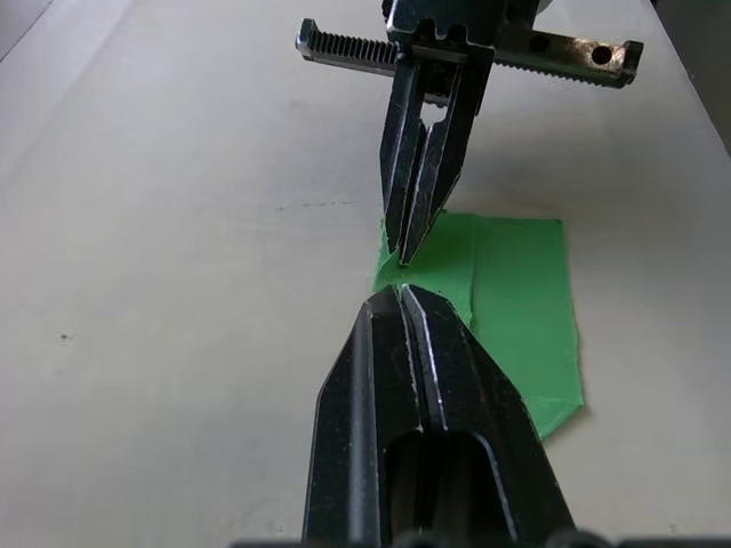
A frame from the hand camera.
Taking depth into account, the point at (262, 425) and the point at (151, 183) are 126 mm apart.
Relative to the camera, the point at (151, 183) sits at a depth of 204 mm.
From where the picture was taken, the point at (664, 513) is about 125 mm away.
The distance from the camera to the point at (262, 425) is 144 mm.
